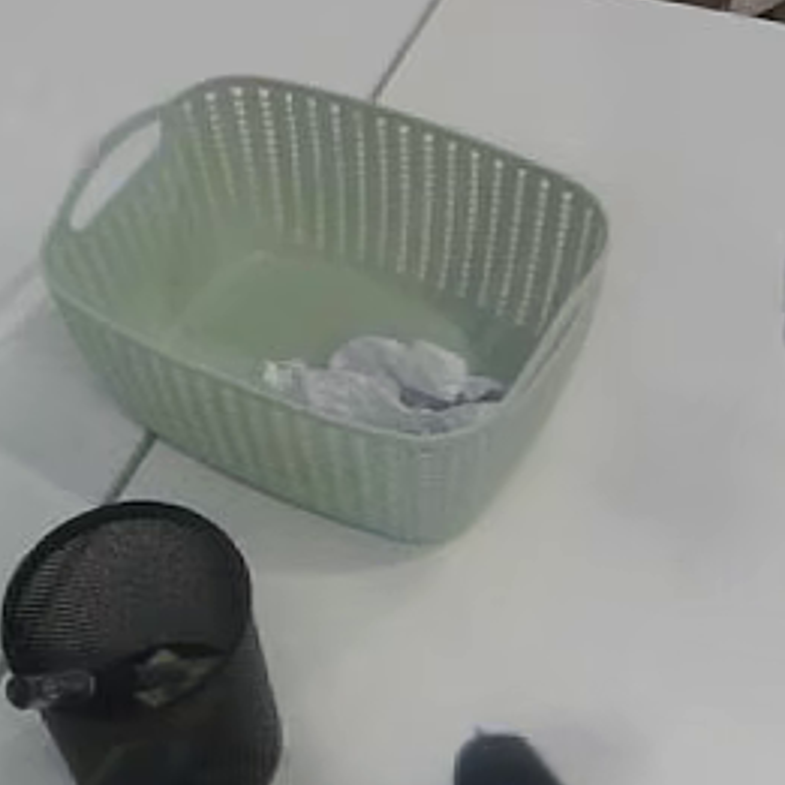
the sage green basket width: 0.171m
